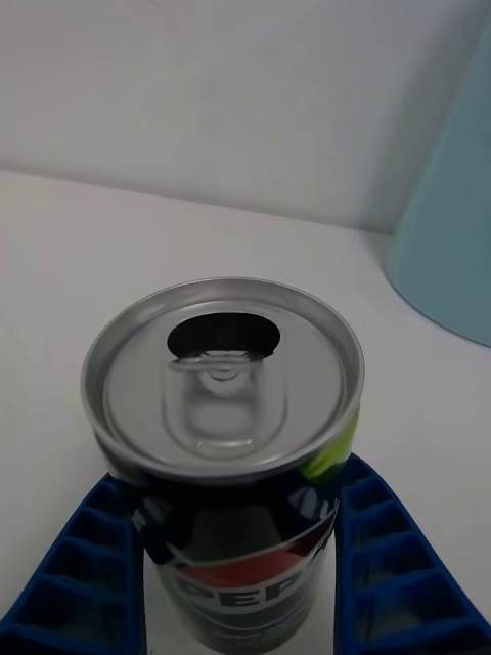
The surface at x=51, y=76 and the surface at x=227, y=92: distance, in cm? 14.4 centimeters
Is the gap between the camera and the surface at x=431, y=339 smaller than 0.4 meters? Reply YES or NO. YES
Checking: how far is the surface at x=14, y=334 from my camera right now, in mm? 220 millimeters
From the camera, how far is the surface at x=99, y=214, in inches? 13.2 inches
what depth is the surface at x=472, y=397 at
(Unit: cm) 23.5 centimeters
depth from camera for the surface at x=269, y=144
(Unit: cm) 34.2 centimeters
